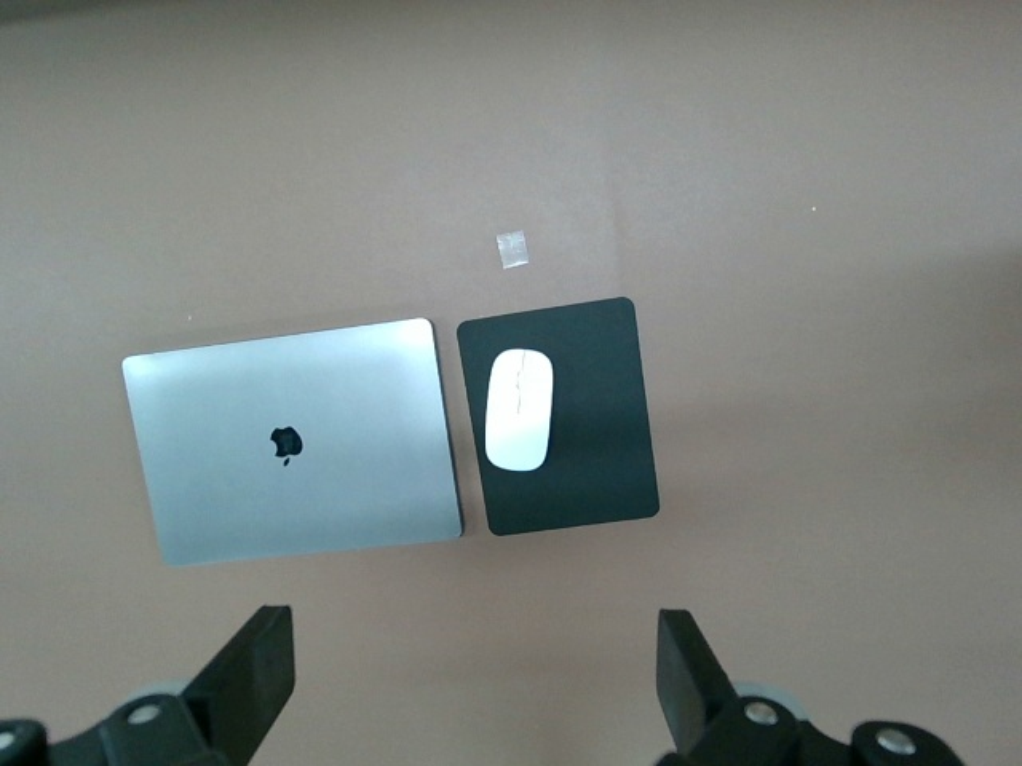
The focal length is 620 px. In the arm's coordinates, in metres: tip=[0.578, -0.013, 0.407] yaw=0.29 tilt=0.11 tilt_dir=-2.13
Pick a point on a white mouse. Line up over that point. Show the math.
White mouse: at (519, 398)
Spot straight below the gripper: (540, 388)
Error right in the picture ≈ -0.018 m
Error up in the picture ≈ -0.008 m
Picture right, in the arm's axes = (cos(yaw), sin(yaw)) = (cos(0.29), sin(0.29)) = (0.958, 0.286)
Picture up, in the arm's axes = (-sin(yaw), cos(yaw)) = (-0.286, 0.958)
Move = error right × picture right + error up × picture up = -0.018 × (0.958, 0.286) + (-0.008) × (-0.286, 0.958) = (-0.015, -0.013) m
New position = tip + move = (0.578, -0.013) + (-0.015, -0.013) = (0.563, -0.026) m
Distance to move = √((-0.015)² + (-0.013)²) = 0.01985 m
Already lined up (within 0.02 m)? 0.01985 < 0.02, so yes
